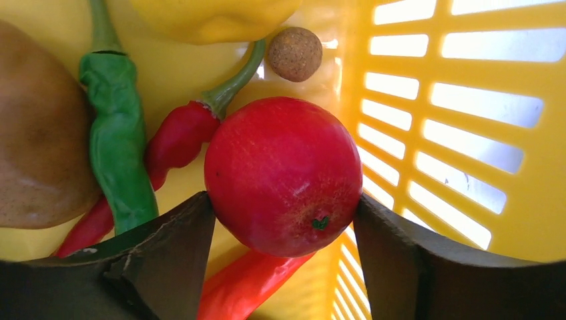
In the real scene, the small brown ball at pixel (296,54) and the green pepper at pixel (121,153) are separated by 9.5 centimeters, point to point.
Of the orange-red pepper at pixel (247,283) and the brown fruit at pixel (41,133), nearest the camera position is the brown fruit.
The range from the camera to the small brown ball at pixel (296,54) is 14.3 centimeters.
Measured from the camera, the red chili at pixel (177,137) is 14.3 centimeters away.
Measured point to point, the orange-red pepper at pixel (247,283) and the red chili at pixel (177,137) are 11.1 centimeters apart.
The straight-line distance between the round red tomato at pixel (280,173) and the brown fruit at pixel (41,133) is 9.8 centimeters.
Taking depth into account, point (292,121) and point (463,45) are 6.7 centimeters apart.
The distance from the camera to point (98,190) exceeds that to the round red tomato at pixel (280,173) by 3.1 centimeters.
